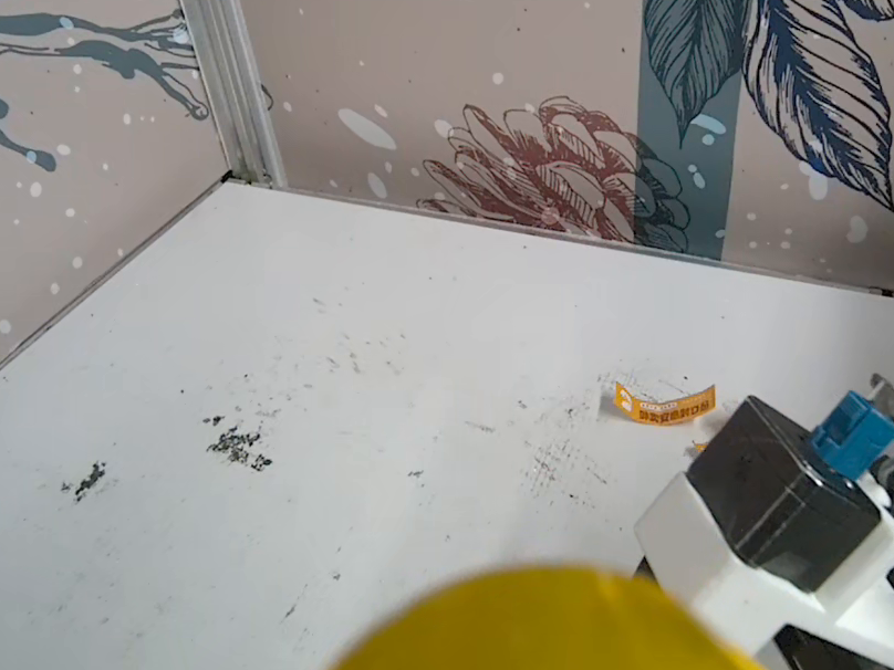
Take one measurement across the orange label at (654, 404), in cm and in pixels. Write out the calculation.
True size ≈ 6.8 cm
Opposite edges: (616, 403), (715, 406)
Size in the image = √((715 − 616)² + (406 − 403)²) = 99 px
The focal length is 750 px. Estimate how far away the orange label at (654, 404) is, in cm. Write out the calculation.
Distance = focal length × true size ÷ size in the image = 750 × 6.8 ÷ 99 = 51.5 cm
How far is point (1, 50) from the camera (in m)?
0.563
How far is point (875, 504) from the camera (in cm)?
17.7
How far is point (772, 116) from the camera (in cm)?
61.4
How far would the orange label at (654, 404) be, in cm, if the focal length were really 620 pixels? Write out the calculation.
Distance = focal length × true size ÷ size in the image = 620 × 6.8 ÷ 99 = 42.6 cm
